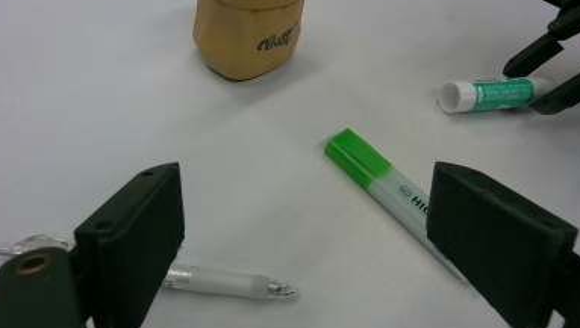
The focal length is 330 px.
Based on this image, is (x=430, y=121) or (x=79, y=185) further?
(x=430, y=121)

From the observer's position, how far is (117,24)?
270mm

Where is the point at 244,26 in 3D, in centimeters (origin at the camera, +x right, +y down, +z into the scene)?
(-3.0, -9.2, 21.5)

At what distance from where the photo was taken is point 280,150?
0.223 metres

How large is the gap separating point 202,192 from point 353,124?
0.123 metres

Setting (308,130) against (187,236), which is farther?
(308,130)

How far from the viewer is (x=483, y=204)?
78 millimetres

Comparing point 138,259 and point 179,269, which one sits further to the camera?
point 179,269

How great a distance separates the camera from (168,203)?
86mm

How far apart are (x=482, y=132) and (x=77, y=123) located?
0.978 feet

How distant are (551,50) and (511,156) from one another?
99mm

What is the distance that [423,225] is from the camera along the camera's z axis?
0.192 metres

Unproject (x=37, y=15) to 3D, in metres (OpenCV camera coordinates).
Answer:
(-0.209, -0.122, 0.260)

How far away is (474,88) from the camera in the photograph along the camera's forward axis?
0.844 ft

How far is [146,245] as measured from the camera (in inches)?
2.90

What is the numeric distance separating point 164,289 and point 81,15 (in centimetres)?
24.6

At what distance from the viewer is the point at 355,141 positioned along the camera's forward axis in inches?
8.71
